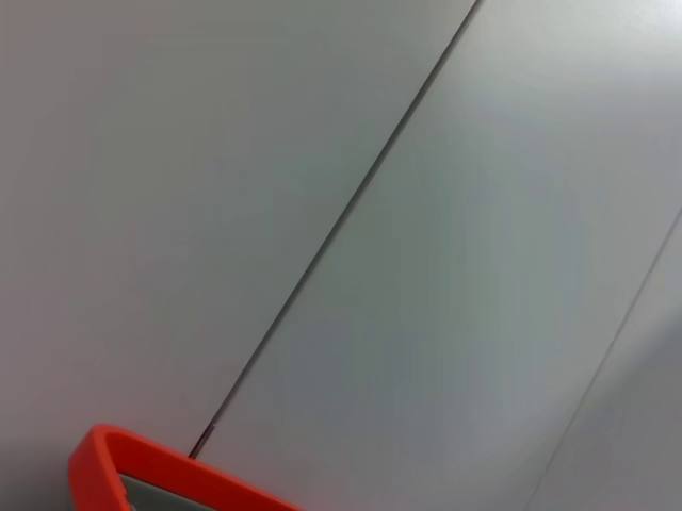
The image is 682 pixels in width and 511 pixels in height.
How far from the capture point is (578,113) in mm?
659

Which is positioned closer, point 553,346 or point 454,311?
point 454,311

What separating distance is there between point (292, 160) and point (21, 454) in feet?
0.881

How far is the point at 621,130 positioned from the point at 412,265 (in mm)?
308

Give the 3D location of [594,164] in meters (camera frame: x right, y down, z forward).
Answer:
(0.271, -0.100, 0.684)

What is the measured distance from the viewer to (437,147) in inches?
22.27

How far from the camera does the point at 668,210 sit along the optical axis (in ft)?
2.532

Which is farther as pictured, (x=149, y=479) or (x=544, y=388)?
(x=544, y=388)

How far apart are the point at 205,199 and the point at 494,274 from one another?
0.304 metres

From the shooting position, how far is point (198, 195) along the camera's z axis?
45.3 centimetres

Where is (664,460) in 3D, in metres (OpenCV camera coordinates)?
(0.427, 0.260, 0.848)

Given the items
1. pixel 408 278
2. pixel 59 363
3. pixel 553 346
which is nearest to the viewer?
pixel 59 363

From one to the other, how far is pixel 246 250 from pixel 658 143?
519 mm

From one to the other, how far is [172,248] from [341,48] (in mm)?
201

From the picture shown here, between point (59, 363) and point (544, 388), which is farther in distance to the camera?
point (544, 388)

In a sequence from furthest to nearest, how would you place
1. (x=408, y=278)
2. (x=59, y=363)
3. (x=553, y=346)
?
(x=553, y=346)
(x=408, y=278)
(x=59, y=363)

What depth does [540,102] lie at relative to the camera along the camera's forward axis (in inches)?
24.73

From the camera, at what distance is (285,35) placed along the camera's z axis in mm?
474

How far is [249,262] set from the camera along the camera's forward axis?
481 millimetres

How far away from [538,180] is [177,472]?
42.9 centimetres

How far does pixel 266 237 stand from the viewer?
486mm

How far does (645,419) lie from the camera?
808 mm

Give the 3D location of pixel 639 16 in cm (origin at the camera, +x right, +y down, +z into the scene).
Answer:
(32.3, -25.8, 69.2)
